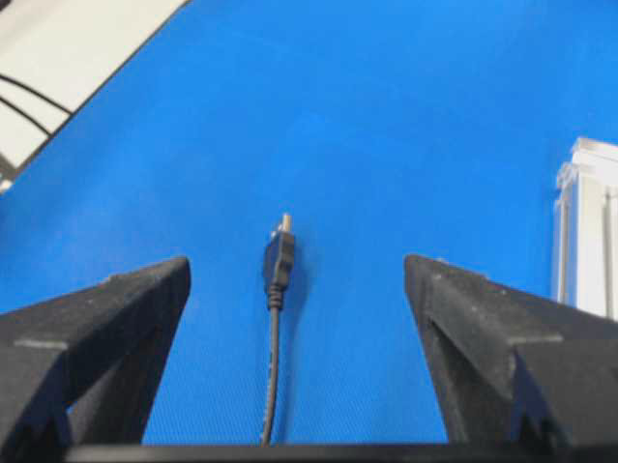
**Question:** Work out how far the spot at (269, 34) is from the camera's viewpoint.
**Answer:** 15.9 inches

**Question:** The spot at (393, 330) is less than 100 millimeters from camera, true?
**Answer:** nope

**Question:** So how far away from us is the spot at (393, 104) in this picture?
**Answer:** 14.3 inches

